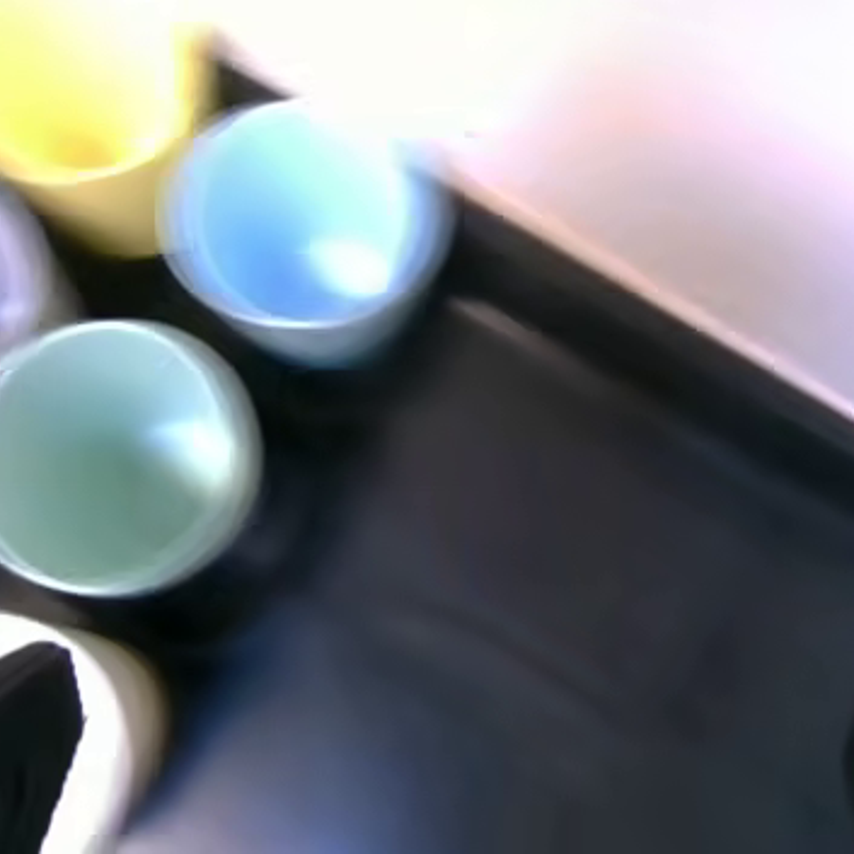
(1) Is the cup at pixel (306, 226) at a distance of less than 15 centimeters from the tips of the gripper fingers?
Solution: no
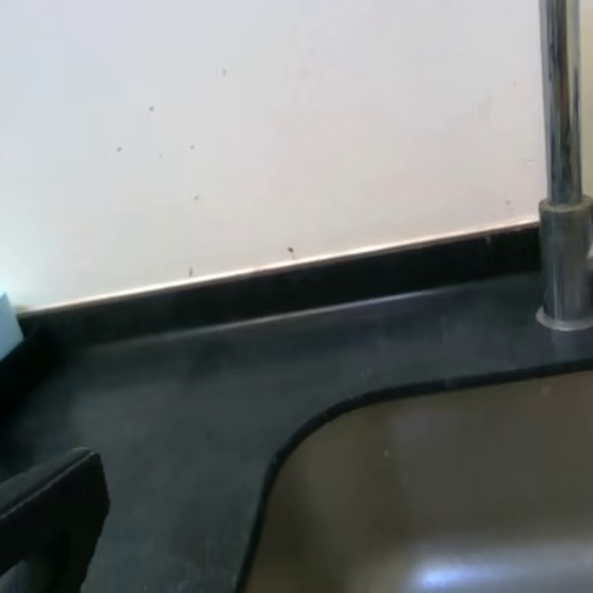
(2) Is the faucet at a distance of less than 50 centimeters from the tips of the gripper fingers?
Solution: yes
